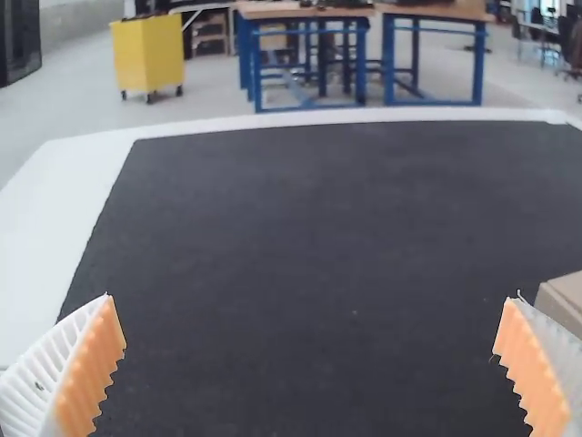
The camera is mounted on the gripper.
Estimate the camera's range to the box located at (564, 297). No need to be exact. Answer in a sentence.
Relative to the camera, the box located at (564, 297) sits at a depth of 12 inches.
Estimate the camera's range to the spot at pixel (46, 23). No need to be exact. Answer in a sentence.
Relative to the camera, the spot at pixel (46, 23) sits at a depth of 227 inches.
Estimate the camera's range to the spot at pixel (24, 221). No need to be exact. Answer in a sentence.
Relative to the camera, the spot at pixel (24, 221) sits at a depth of 24 inches.
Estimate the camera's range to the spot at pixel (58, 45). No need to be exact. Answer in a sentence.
Relative to the camera, the spot at pixel (58, 45) sits at a depth of 240 inches.
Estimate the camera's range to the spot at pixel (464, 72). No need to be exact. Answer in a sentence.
Relative to the camera, the spot at pixel (464, 72) sits at a depth of 203 inches.
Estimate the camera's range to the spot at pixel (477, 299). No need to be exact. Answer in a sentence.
Relative to the camera, the spot at pixel (477, 299) sits at a depth of 18 inches.
